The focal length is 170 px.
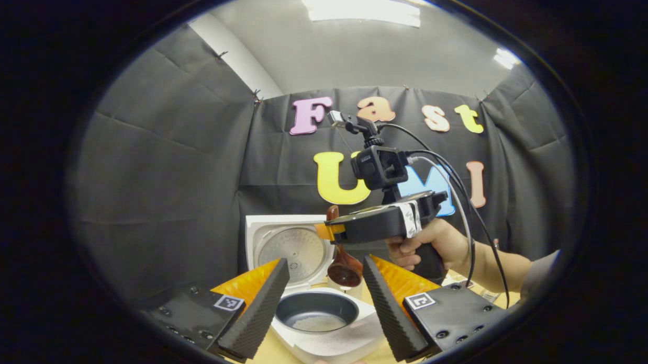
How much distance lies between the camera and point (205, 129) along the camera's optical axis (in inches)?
27.28

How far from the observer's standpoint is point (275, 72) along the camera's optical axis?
6.815 ft

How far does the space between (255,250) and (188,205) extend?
1.825 ft

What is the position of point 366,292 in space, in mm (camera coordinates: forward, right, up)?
(614, 206, -591)

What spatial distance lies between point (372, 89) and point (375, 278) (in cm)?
133.9

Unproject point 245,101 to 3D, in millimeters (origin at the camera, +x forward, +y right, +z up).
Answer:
(1028, -586, 698)

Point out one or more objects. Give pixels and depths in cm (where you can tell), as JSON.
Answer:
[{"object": "white rice cooker", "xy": [348, 343]}, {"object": "dark wooden spoon", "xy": [345, 268]}, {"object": "dark inner pot", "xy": [316, 312], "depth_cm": 36.3}]

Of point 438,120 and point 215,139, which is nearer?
point 215,139

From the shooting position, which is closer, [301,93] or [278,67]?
[301,93]

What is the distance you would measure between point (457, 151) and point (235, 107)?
1.503 meters

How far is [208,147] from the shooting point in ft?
2.383

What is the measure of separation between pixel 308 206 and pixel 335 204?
0.497 ft

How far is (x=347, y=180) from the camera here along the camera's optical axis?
0.923 metres

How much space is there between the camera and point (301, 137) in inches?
40.85

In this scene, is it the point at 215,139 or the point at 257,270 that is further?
the point at 215,139

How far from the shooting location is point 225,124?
2.767 feet

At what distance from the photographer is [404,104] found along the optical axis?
97.2 centimetres

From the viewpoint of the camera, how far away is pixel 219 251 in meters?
0.709
